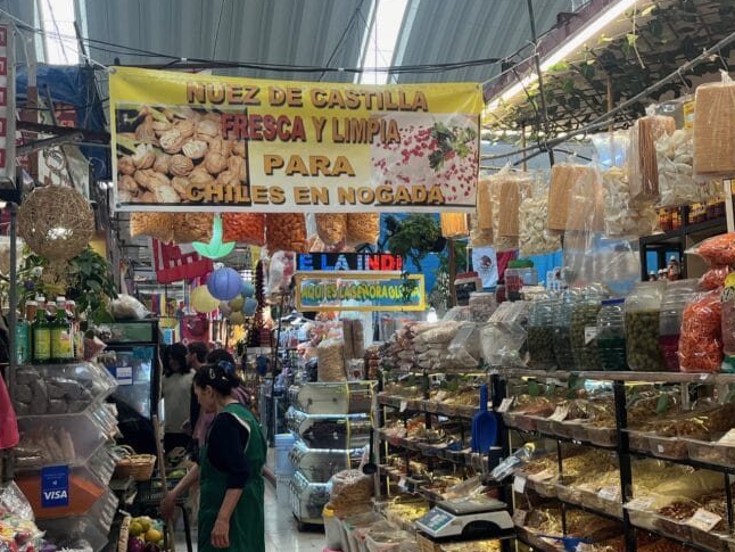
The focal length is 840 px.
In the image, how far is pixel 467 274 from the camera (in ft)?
29.2

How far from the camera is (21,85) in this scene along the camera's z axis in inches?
269

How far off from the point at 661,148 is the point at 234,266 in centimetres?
2050

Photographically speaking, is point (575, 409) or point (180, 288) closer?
point (575, 409)

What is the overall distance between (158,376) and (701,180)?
5232mm

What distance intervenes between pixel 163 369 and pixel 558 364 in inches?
245

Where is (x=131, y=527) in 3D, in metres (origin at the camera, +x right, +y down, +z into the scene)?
(-1.44, 1.54, 5.18)

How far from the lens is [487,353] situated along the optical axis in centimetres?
446

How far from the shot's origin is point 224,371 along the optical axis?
511cm

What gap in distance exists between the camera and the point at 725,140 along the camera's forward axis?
279 centimetres

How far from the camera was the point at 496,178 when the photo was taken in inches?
174

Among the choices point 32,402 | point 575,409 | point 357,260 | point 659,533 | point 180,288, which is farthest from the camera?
point 180,288

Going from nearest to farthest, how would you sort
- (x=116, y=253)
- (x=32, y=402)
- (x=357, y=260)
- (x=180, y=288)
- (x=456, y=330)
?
(x=32, y=402)
(x=456, y=330)
(x=357, y=260)
(x=116, y=253)
(x=180, y=288)

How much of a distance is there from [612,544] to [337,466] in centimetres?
537

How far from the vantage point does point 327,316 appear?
38.6 feet

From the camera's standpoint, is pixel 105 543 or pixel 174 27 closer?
pixel 105 543

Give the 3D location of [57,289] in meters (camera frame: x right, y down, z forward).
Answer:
(-1.76, 0.08, 4.87)

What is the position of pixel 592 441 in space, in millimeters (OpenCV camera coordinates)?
(925, 679, 3378)

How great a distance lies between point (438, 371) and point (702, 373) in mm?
2785

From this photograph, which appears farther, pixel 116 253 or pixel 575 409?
pixel 116 253

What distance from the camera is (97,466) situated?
471cm

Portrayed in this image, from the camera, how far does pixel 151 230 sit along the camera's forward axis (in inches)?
188

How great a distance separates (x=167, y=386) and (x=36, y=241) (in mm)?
4465
